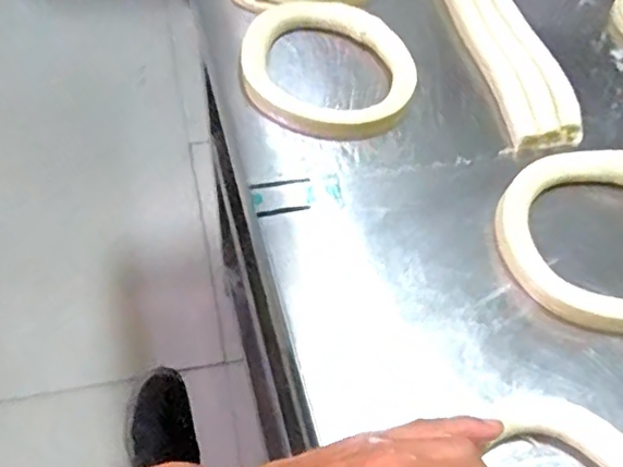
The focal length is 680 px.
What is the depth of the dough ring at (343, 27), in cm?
54.9
